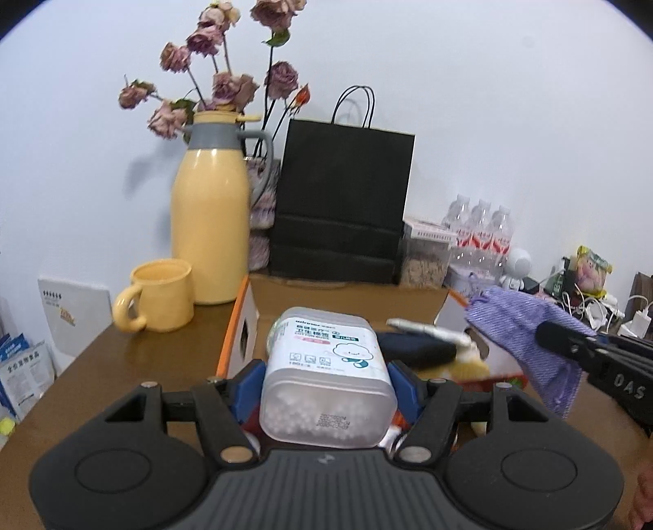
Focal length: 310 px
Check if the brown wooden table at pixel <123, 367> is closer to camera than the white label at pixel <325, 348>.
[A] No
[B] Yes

A

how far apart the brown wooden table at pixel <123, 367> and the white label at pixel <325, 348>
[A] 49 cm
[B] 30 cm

B

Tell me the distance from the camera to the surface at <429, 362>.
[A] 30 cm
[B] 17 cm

A

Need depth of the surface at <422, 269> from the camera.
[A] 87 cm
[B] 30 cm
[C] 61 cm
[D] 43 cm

C

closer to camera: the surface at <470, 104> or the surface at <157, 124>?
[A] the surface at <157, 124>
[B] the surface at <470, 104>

A

